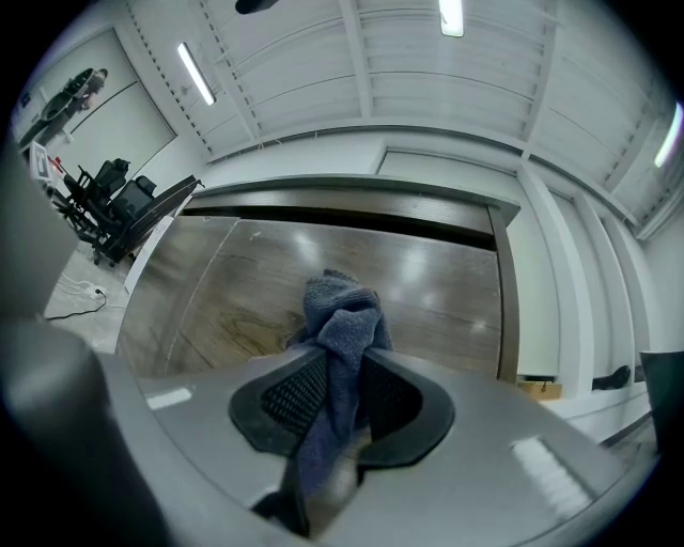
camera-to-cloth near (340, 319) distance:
9.8cm
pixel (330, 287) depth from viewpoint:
11.0cm
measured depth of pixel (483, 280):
11.7cm
